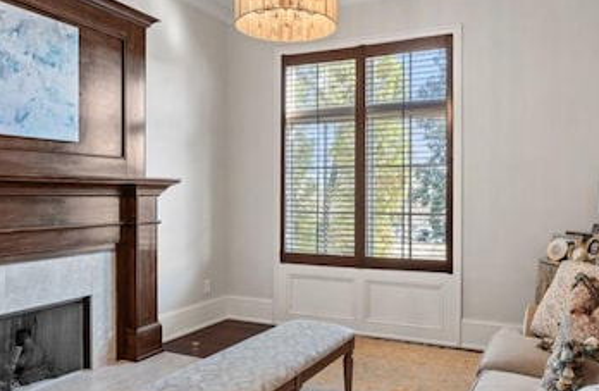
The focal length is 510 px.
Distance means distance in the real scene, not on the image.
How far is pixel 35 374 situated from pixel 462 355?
3074mm

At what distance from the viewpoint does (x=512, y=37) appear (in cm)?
401

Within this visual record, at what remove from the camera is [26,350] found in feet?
11.5

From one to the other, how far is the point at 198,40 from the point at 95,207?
1.98 m

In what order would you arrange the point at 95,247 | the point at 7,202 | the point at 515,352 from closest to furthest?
the point at 515,352 < the point at 7,202 < the point at 95,247

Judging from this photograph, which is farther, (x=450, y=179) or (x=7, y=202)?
(x=450, y=179)

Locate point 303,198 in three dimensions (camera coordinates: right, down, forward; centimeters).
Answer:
(5, 3, 488)

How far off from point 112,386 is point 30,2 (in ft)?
8.24

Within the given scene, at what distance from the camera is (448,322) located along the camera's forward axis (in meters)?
4.23

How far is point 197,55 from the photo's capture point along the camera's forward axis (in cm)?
486

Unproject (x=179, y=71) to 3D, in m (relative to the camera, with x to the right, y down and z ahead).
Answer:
(-1.06, -1.11, 4.65)

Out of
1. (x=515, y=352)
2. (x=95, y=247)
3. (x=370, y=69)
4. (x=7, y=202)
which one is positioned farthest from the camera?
(x=370, y=69)

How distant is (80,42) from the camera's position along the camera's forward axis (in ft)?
11.9

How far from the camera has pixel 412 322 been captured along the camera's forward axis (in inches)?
172

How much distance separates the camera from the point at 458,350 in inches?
163

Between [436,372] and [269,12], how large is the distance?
2654 mm

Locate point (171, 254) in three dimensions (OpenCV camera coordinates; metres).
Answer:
(-1.11, 0.51, 4.58)

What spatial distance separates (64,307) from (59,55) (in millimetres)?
1728

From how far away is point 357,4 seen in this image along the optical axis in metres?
4.64

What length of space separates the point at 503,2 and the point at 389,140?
1.43m

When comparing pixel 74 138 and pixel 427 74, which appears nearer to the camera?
pixel 74 138

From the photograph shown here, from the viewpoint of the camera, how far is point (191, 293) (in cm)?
481

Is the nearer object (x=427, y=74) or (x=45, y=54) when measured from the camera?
(x=45, y=54)
